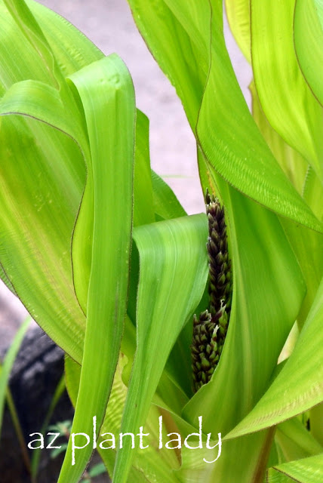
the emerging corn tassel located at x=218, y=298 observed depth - 31 in
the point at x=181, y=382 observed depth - 34 in
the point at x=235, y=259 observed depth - 31 in
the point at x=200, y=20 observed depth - 31 in
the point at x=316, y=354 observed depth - 29 in
